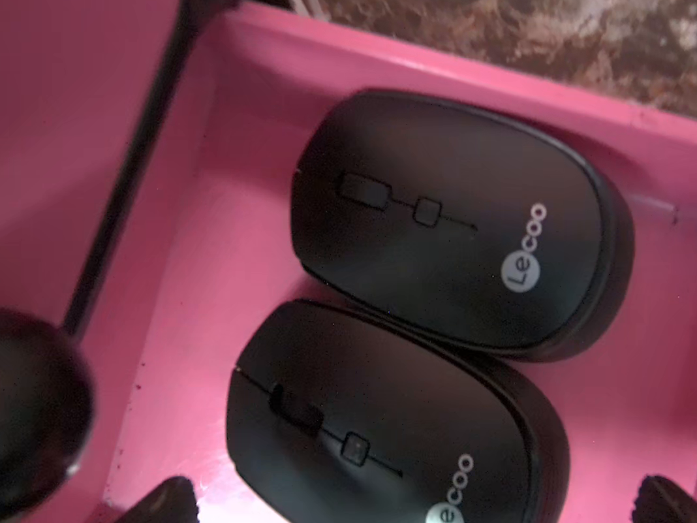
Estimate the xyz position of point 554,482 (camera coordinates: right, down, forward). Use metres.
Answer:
(0.052, 0.051, 0.105)

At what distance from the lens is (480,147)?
0.107 meters

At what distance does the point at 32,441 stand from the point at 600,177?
11.7 centimetres

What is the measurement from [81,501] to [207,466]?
0.117 feet

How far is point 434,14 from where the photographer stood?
150 millimetres

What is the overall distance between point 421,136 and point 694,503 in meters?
0.095

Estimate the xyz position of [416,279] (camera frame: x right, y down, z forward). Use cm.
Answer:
(1.8, 0.4, 11.2)

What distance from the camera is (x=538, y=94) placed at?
104 mm

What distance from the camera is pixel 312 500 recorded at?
0.386 ft

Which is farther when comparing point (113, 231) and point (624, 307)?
point (624, 307)

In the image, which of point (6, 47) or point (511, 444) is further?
point (511, 444)

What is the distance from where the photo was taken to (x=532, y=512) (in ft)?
0.315

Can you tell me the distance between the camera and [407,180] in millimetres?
113

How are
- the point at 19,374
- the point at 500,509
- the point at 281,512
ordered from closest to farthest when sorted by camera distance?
1. the point at 19,374
2. the point at 500,509
3. the point at 281,512

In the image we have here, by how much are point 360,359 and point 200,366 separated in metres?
0.064

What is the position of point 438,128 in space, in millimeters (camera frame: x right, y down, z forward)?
(24, -32, 111)

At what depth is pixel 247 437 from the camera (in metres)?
0.127

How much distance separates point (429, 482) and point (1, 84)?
10.6 centimetres

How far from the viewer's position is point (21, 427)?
68 millimetres

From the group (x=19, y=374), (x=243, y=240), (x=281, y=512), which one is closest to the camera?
(x=19, y=374)

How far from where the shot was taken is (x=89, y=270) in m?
0.101

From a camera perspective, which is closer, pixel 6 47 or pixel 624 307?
pixel 6 47
